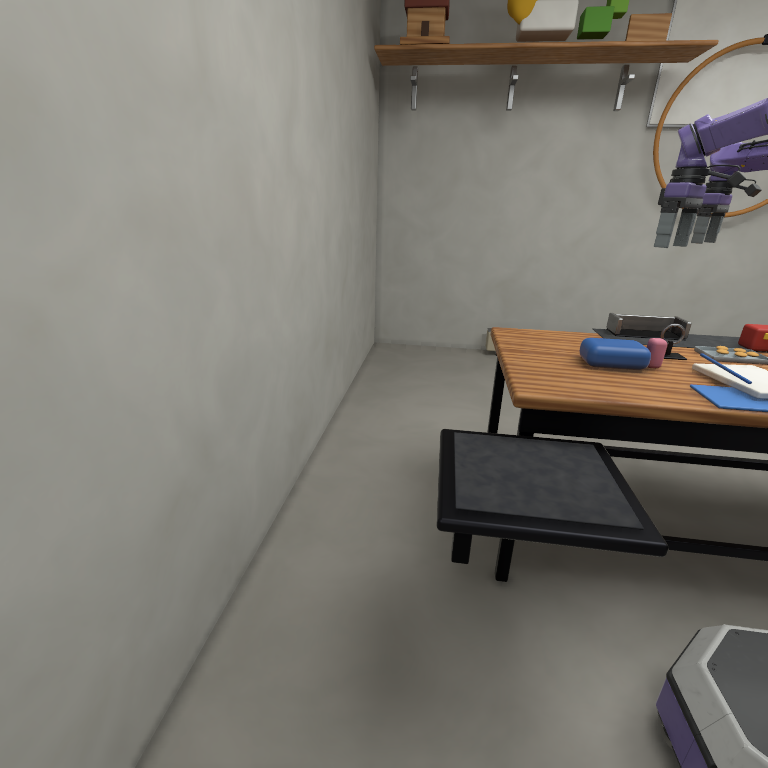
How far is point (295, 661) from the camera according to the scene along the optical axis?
1256mm

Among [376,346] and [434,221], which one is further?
[376,346]

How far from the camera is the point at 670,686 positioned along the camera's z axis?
1056 millimetres

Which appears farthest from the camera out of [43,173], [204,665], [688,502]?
[688,502]

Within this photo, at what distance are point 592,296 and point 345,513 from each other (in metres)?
3.06

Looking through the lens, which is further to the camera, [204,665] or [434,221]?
[434,221]

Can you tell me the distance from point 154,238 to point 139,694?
1.04 meters

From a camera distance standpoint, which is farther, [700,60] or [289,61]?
[700,60]

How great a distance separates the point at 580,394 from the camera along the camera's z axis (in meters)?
1.25

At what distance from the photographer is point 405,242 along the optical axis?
383.8 cm

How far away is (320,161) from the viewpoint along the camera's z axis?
206.4cm

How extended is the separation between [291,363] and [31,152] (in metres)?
1.26

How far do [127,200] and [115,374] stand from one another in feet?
1.12

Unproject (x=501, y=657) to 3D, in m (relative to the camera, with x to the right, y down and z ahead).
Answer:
(0.347, 0.809, 1.284)

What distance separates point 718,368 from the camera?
1.42 meters

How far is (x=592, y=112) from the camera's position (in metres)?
3.30

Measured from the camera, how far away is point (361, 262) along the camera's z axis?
326.7 centimetres

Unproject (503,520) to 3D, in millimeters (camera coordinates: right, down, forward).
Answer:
(262, 299, 951)

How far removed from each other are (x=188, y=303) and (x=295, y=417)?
3.211 ft

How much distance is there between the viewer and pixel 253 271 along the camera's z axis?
1.43 m

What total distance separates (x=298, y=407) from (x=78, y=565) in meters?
1.25

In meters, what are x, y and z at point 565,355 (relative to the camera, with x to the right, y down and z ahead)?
(0.662, -0.104, 1.583)

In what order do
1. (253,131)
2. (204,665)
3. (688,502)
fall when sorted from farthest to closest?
(688,502), (253,131), (204,665)
